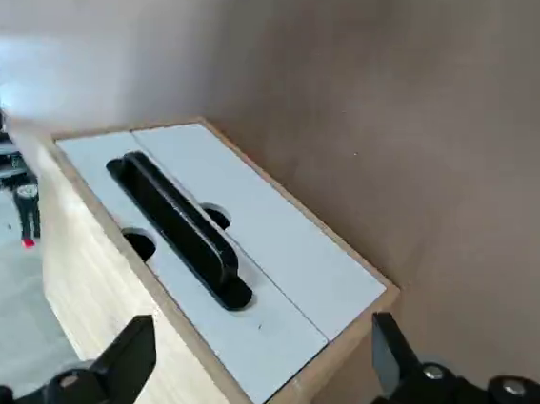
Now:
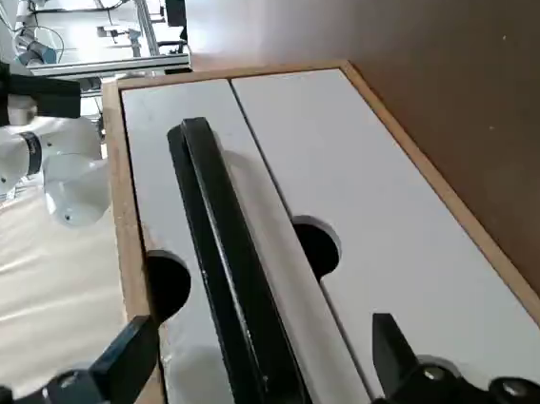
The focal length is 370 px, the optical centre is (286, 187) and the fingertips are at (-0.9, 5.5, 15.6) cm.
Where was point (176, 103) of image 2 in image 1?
[100, 147]
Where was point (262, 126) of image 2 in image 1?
[164, 158]
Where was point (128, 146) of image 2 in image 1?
[79, 175]
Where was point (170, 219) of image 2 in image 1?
[128, 212]
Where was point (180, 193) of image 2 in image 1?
[129, 197]
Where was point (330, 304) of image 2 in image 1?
[233, 239]
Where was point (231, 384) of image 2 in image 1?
[198, 276]
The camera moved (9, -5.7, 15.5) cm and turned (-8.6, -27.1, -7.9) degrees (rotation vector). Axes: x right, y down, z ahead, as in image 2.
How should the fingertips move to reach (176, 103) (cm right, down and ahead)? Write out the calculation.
Same point in image 1: (100, 147)
Lens distortion: small
Without the rotation = (100, 147) rotated by (8.6, 27.1, 7.9) degrees = (296, 84)
Disparity in x = 296 - 176 = 120 px
Pixels from centre = 296 - 286 = 10 px
Depth = (focal length * move right - pixels from centre * move ahead) / disparity = (370 * 9 - 10 * 15.5) / 120 = (3330 - 155) / 120 = 3175 / 120 = 26.5 cm
Right of the camera = (x - centre x) * depth / focal length = (176 - 286) * 26.5 / 370 = -7.9 cm
Down from the camera = (y - centre y) * depth / focal length = (103 - 187) * 26.5 / 370 = -6.0 cm
From the fingertips = (right, down, depth) - fingertips = (-7.9, -6.0, 26.5) - (-0.9, 5.5, 15.6) = (-7.0, -11.5, 10.9) cm
Is that point where the fingertips would close? no
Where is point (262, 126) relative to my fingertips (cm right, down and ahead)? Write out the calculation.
Same point in image 1: (164, 158)
Lens distortion: small
Without the rotation = (164, 158) rotated by (8.6, 27.1, 7.9) degrees = (352, 98)
Disparity in x = 352 - 262 = 90 px
Pixels from centre = 352 - 286 = 66 px
Depth = (focal length * move right - pixels from centre * move ahead) / disparity = (370 * 9 - 66 * 15.5) / 90 = (3330 - 1023) / 90 = 2307 / 90 = 25.6 cm
Right of the camera = (x - centre x) * depth / focal length = (262 - 286) * 25.6 / 370 = -1.7 cm
Down from the camera = (y - centre y) * depth / focal length = (126 - 187) * 25.6 / 370 = -4.2 cm
From the fingertips = (right, down, depth) - fingertips = (-1.7, -4.2, 25.6) - (-0.9, 5.5, 15.6) = (-0.8, -9.7, 10.0) cm
Is that point where the fingertips would close? no
